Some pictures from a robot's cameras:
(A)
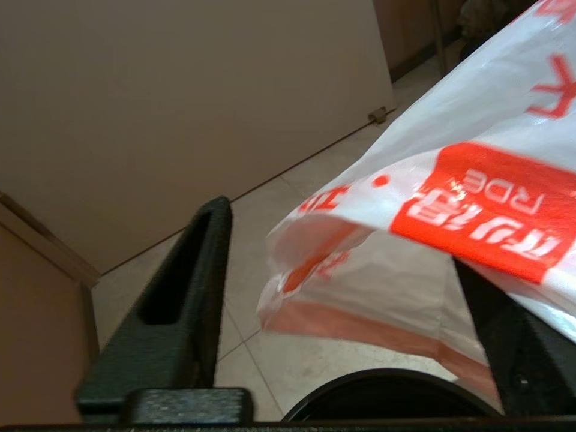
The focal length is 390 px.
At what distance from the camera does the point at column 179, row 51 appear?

85.8 cm

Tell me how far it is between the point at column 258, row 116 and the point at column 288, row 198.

22.1 cm

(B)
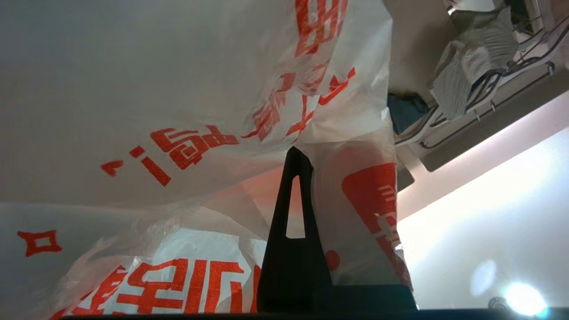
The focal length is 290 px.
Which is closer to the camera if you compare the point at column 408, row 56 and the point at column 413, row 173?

The point at column 408, row 56

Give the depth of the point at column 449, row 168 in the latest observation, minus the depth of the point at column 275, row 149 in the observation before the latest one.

25.6 cm

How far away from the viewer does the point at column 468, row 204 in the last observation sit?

139.0 cm

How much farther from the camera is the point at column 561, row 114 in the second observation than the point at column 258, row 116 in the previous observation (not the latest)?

15.9 cm

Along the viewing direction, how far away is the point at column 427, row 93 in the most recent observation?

109.5 cm

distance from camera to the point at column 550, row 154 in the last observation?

123.4 cm

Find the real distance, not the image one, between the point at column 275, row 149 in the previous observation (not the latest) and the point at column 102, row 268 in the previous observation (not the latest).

57.0 cm

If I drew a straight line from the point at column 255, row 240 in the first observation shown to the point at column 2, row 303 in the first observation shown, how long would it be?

52.1 cm

